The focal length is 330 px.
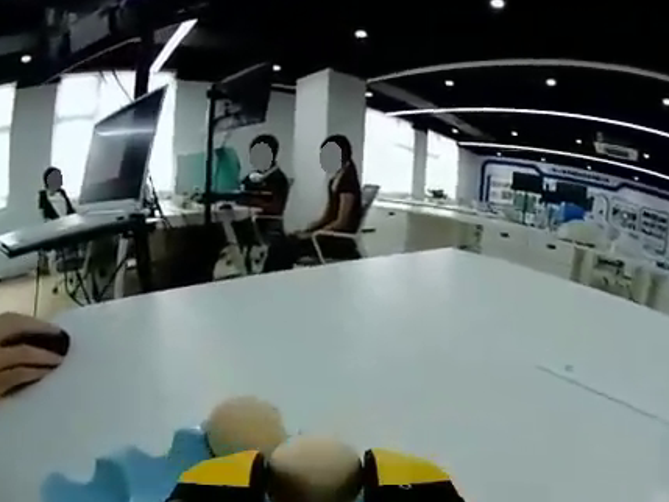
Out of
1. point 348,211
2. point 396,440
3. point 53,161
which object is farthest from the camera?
point 53,161

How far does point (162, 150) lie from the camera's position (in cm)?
398.7

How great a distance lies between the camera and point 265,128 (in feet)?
16.392

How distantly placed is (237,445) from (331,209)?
7.071 ft

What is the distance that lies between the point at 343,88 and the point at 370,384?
4774mm

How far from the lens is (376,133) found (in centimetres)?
582.7

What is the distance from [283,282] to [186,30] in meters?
3.515

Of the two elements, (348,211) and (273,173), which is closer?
(348,211)

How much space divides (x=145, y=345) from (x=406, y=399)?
0.897 feet

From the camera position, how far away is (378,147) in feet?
19.313

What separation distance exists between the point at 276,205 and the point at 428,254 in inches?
72.94

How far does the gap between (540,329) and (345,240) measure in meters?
1.752

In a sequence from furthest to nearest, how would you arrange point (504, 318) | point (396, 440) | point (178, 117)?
point (178, 117), point (504, 318), point (396, 440)

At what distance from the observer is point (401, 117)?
599.3 centimetres

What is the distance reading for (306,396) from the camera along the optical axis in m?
0.249

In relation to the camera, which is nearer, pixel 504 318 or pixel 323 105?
pixel 504 318

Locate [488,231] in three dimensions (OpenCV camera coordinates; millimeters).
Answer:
(1311, -199, 2595)

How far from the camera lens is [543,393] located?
253 millimetres

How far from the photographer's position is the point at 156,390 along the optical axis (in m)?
0.232

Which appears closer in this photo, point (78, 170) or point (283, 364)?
point (283, 364)

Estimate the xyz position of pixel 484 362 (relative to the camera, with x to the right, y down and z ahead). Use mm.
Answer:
(164, 115, 316)

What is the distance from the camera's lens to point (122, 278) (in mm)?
1625

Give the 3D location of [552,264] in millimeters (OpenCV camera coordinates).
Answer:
(1670, 39, 2125)
